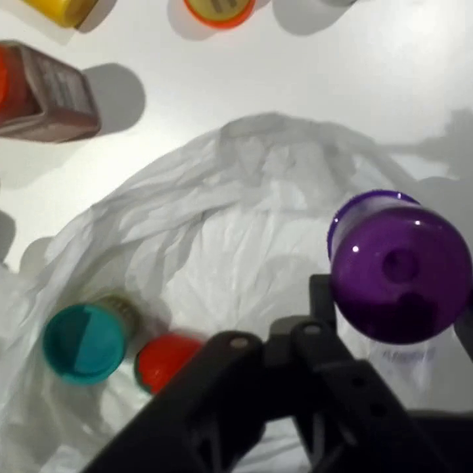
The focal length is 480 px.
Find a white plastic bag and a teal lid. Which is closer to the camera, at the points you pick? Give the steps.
White plastic bag: pixel (203, 237), depth: about 34.9 cm
Teal lid: pixel (84, 340), depth: about 30.7 cm
Comparison: 30.7 < 34.9
Closer to the camera: teal lid
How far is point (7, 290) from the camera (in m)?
0.304
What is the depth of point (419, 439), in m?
0.078
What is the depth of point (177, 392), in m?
0.100
